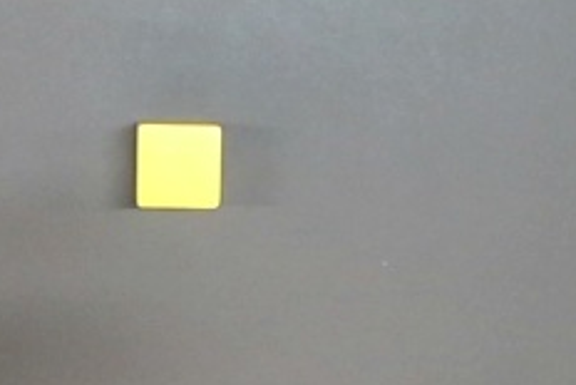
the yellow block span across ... 2 in
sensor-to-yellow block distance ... 22 in
